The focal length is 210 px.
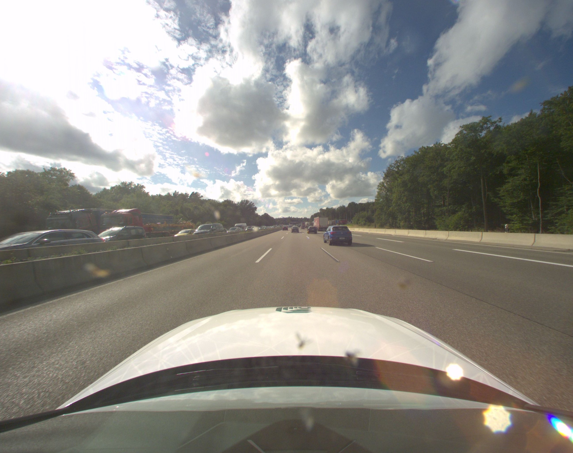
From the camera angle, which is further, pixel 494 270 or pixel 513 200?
pixel 513 200

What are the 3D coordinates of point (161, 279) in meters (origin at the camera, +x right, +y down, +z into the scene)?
(-3.91, 1.61, 6.50)

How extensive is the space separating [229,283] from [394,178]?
82.3 metres

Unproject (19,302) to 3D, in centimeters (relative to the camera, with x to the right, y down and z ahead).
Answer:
(-571, 160, 452)

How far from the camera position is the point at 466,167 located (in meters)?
41.6

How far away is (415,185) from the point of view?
2760 inches

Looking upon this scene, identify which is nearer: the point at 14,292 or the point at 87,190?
the point at 14,292

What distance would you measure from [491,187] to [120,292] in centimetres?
8394

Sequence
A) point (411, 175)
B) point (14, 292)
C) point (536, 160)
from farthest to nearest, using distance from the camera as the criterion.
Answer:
point (411, 175) > point (536, 160) > point (14, 292)

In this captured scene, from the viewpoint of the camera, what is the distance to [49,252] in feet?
21.3

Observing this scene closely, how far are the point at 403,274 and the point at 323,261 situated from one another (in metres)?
3.30

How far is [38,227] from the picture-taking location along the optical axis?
2789 centimetres

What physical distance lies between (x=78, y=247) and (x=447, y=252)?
1608 centimetres

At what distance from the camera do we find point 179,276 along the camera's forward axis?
22.2 ft

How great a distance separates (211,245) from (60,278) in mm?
10103

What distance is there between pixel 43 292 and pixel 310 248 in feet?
38.6

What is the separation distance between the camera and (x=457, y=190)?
5592cm

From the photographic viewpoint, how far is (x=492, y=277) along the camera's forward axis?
5928 mm

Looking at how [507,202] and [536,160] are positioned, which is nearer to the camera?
[536,160]

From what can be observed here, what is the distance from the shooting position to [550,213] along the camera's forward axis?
44.6 metres

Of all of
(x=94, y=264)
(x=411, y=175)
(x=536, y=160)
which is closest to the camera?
(x=94, y=264)

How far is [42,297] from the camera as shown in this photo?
4829 mm

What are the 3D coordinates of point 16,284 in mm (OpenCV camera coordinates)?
(-5993, 1270, 4694)
